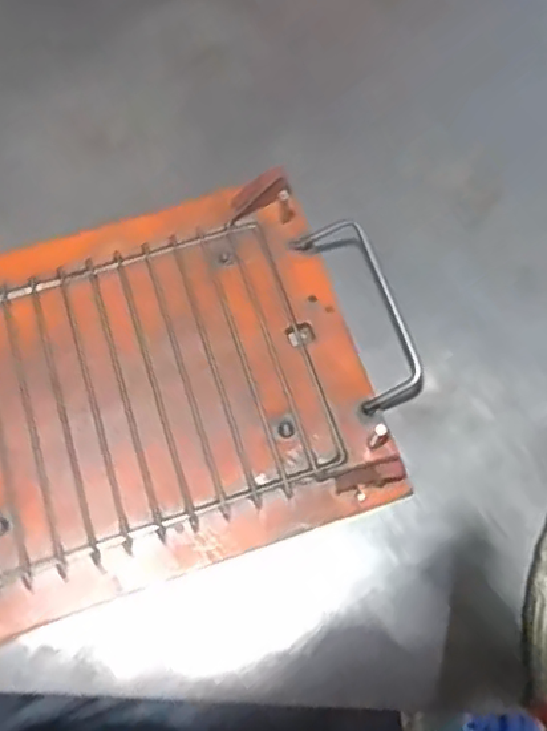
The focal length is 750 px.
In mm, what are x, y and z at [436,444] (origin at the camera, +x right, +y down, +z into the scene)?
(107, 51, 488)

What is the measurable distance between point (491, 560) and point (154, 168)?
0.372 meters

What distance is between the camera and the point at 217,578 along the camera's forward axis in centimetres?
47.0

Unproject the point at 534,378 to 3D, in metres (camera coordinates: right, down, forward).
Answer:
(0.179, 0.008, 0.507)

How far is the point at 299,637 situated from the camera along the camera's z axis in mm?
455

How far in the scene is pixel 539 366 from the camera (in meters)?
0.510

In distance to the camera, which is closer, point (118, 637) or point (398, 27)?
point (118, 637)

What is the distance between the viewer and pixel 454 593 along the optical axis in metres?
0.460

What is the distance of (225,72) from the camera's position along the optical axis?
0.595m

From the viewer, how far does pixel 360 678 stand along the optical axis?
0.450m

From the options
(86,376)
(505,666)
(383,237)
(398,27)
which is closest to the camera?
(505,666)

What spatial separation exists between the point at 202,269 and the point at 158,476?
0.480 ft

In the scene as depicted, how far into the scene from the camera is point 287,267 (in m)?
0.522

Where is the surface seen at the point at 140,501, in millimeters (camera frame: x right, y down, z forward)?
(-81, 83, 468)

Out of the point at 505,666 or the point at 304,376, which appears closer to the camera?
the point at 505,666

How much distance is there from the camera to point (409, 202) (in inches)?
22.01

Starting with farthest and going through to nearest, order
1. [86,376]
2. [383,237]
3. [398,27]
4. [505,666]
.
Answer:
[398,27]
[383,237]
[86,376]
[505,666]

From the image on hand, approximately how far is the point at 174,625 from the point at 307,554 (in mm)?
90

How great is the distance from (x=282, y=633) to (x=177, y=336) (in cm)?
19.6

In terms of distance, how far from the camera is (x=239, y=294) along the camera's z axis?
516 mm

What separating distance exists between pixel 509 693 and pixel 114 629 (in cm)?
23.3

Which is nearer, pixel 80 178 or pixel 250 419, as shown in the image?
pixel 250 419

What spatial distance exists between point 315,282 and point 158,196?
0.146 meters
